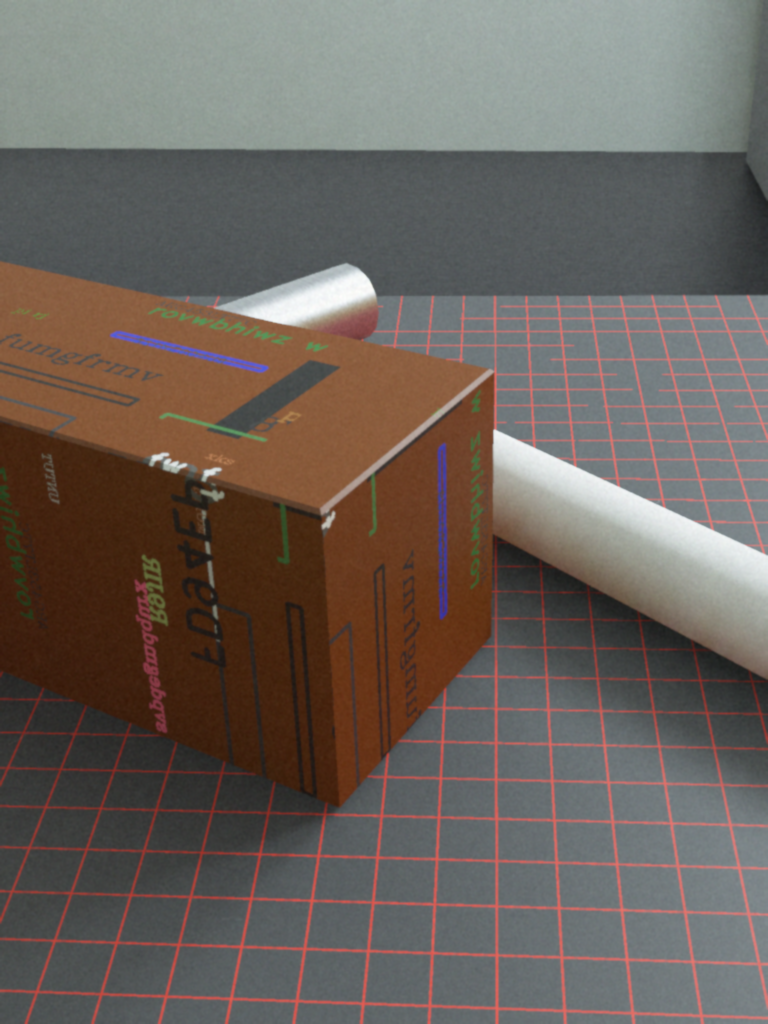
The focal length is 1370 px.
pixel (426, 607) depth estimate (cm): 29.3
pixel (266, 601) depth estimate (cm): 26.3
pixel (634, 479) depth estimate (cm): 39.3
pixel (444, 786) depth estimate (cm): 28.6
